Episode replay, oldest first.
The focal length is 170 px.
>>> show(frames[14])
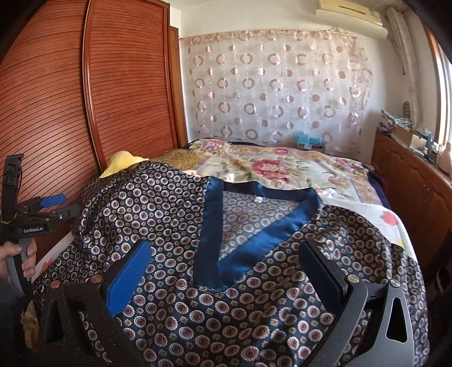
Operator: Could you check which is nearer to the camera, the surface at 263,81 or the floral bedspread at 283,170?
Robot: the floral bedspread at 283,170
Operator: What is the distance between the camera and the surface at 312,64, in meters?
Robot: 1.40m
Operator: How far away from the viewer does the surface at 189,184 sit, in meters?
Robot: 0.39m
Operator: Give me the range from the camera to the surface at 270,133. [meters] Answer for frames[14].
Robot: 2.01m
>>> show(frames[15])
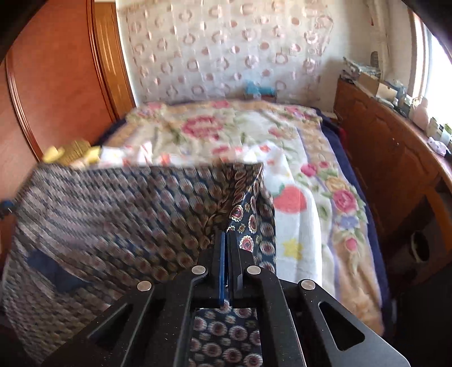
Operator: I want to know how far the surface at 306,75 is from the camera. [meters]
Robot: 1.45m
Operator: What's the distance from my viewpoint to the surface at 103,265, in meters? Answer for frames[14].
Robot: 0.21m
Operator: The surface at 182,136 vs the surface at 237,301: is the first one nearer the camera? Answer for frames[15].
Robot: nope
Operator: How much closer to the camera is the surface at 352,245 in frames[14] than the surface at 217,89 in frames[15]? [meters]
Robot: 1.58m
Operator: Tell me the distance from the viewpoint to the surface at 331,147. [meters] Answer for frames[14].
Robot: 1.78m
